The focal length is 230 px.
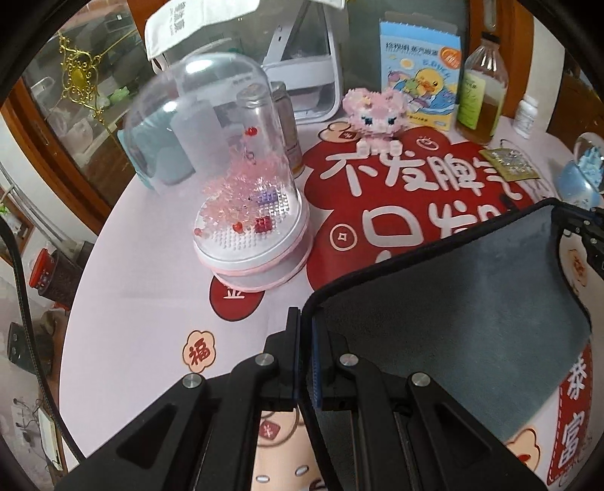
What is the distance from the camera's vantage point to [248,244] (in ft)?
0.547

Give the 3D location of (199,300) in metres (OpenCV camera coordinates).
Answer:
(-0.096, 0.042, 0.202)

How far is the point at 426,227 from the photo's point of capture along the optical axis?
0.203 meters

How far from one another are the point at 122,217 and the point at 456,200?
1.583 feet

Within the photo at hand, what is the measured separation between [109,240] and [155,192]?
4.43 inches

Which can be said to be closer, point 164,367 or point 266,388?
point 266,388

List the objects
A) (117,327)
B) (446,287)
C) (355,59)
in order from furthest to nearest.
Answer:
(355,59) > (117,327) > (446,287)

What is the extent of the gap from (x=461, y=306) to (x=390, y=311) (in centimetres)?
6.1

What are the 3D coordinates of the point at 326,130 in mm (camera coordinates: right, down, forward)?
(40, -191, 317)

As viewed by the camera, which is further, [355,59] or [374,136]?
[355,59]

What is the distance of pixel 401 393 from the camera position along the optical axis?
0.208ft

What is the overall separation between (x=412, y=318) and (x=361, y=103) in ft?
0.762

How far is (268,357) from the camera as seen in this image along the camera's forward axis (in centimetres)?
7.7

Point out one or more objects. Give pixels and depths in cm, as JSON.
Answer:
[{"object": "towel", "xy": [464, 298], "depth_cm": 14.8}]

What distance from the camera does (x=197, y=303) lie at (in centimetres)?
20.1

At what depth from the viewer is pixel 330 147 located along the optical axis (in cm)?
29.0

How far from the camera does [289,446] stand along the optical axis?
0.419 feet

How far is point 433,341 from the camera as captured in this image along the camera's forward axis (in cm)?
14.1
